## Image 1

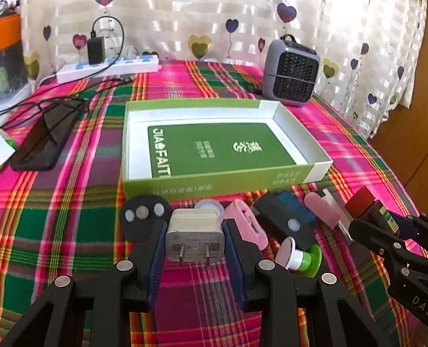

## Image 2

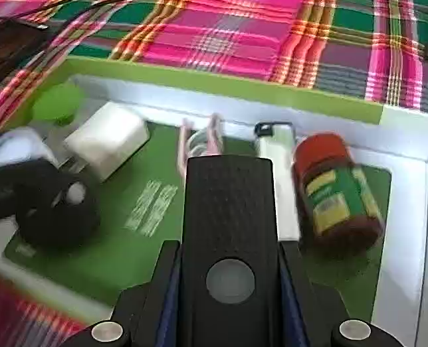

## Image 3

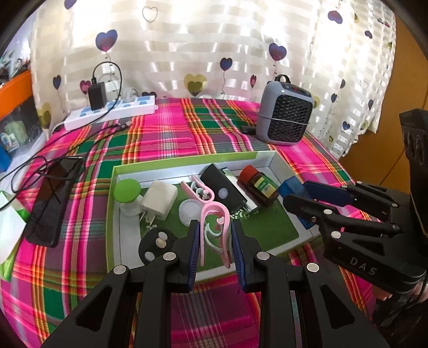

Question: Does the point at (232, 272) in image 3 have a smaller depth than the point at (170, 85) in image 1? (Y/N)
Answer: Y

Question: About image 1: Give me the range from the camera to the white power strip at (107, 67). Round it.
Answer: 39 centimetres

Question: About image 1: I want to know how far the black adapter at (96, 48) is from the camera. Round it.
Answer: 36 centimetres

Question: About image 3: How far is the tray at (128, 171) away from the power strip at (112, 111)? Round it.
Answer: 24 centimetres

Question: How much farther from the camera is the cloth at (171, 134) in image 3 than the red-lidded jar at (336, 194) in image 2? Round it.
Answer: 13 centimetres

